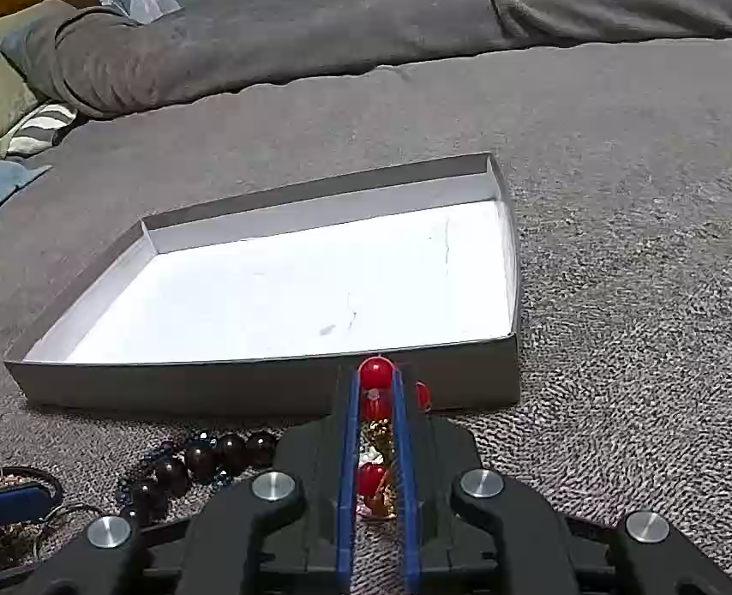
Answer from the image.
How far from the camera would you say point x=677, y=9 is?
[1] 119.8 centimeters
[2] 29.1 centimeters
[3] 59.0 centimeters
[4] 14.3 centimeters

[3]

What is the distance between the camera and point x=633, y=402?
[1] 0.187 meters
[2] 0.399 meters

[1]

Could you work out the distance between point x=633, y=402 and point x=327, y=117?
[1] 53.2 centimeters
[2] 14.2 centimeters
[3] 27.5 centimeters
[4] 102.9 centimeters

[1]

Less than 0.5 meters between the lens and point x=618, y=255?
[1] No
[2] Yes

[2]

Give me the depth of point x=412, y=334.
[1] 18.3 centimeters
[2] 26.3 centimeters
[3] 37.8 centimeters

[2]

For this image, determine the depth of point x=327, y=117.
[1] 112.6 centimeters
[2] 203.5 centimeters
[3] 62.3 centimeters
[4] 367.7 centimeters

[3]

